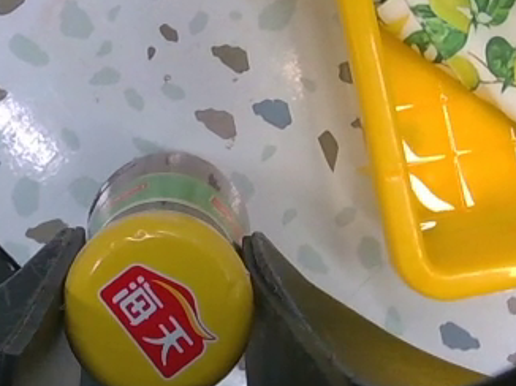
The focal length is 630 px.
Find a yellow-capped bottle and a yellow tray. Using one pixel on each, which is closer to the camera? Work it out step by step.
Yellow-capped bottle: pixel (159, 285), depth ≈ 10.3 cm
Yellow tray: pixel (489, 211), depth ≈ 28.0 cm
Compare the depths: 10.3 < 28.0
Closer to the camera: yellow-capped bottle
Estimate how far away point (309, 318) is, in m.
0.093
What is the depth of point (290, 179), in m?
0.291
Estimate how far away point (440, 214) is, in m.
0.283
